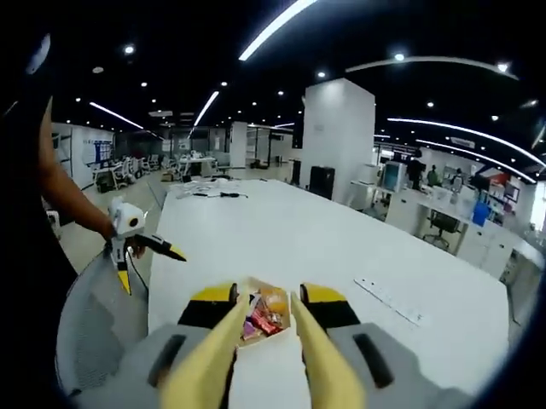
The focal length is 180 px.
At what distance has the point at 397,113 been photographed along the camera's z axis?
3426 mm

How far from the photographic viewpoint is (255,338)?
11.53 inches

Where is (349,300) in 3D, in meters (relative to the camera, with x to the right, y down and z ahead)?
(0.215, 0.257, 0.408)

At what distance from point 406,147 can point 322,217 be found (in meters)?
6.231

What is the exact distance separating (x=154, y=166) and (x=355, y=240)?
699.4 cm

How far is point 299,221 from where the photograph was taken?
940mm

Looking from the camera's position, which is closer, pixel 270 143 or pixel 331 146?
pixel 331 146

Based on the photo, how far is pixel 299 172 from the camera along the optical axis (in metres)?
3.777

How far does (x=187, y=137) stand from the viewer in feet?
18.709

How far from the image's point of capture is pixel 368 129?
2889 mm

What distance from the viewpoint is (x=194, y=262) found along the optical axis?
53.2 cm

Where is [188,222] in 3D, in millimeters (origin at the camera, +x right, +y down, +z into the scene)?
(-408, 81, 821)

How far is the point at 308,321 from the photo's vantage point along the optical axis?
2.54 inches

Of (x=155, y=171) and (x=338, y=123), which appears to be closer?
(x=338, y=123)

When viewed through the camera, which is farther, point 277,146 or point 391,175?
point 277,146

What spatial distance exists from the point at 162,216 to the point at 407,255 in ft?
4.043

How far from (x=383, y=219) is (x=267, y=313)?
280.0 cm
